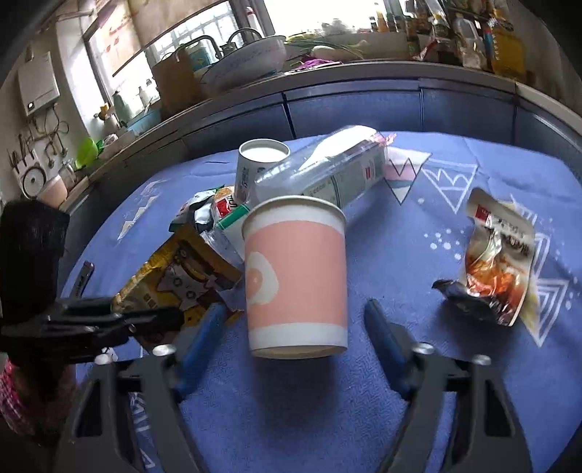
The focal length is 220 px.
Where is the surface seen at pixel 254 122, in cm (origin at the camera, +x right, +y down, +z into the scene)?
(-11.3, -36.3, 57.7)

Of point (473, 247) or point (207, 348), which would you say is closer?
point (207, 348)

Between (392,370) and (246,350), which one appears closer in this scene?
(392,370)

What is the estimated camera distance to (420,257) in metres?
0.147

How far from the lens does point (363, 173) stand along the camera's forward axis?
0.183m

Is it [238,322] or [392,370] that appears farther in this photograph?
[238,322]

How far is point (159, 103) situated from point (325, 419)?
148.0 centimetres

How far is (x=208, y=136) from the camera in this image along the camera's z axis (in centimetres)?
62.4

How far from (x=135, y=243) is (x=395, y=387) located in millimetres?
378

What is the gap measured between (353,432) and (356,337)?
2.36 inches

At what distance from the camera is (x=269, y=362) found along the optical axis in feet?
0.424

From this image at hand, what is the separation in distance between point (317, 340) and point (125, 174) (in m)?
1.092

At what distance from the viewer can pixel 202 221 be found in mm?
239

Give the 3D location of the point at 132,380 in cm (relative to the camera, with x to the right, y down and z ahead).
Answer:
(-5.8, 4.9, 5.4)

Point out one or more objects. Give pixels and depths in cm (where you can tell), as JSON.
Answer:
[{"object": "pink-and-white paper cup", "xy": [294, 276], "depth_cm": 9.8}, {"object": "kitchen counter", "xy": [327, 73], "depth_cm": 44.5}, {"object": "clear plastic bottle", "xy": [327, 170]}, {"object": "white cup", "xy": [254, 160], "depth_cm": 19.5}, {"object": "orange-red wrapper", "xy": [501, 262]}]

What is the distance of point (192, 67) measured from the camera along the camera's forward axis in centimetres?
78.6

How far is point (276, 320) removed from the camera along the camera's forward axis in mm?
93

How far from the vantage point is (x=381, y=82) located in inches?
17.15
